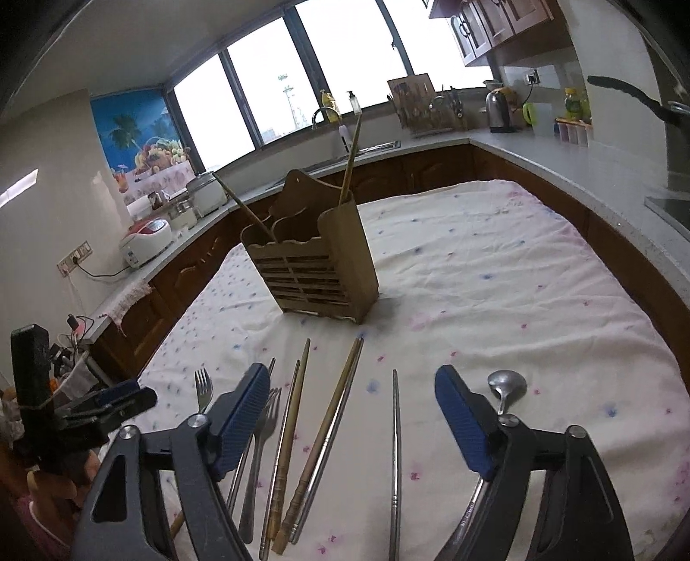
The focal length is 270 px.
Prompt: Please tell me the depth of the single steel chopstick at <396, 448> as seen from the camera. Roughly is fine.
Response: Close to 7 in.

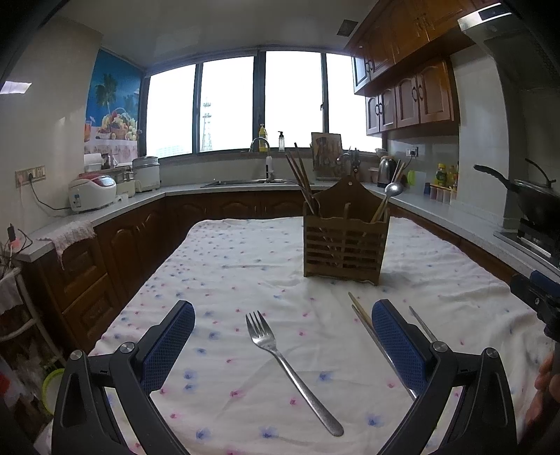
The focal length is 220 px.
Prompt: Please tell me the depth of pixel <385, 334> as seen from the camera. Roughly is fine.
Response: Close to 3 in.

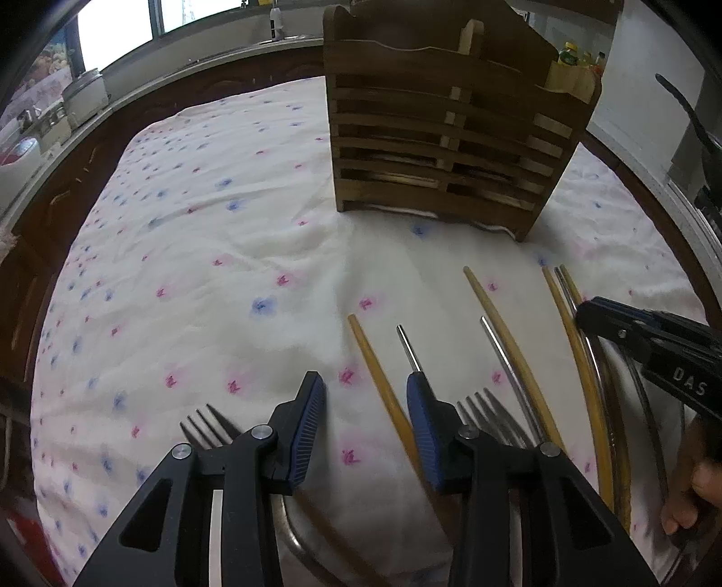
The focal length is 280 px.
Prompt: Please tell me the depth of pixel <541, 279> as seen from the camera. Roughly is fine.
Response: Close to 6 in.

